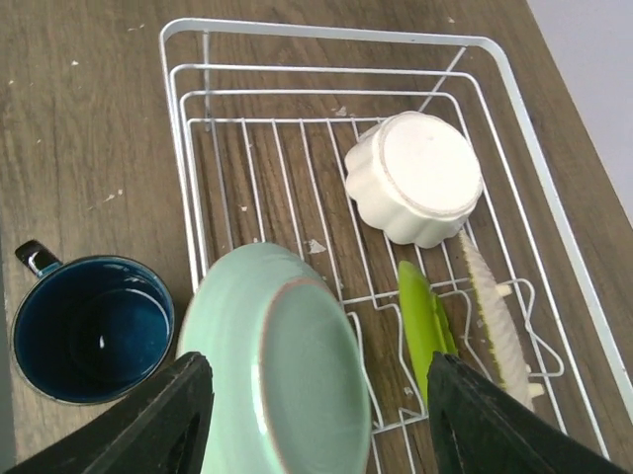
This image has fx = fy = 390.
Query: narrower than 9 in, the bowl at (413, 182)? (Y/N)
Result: Y
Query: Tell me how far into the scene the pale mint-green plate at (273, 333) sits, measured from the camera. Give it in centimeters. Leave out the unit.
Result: 21
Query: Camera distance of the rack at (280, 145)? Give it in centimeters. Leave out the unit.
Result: 40
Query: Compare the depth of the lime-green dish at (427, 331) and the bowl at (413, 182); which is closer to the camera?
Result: lime-green dish
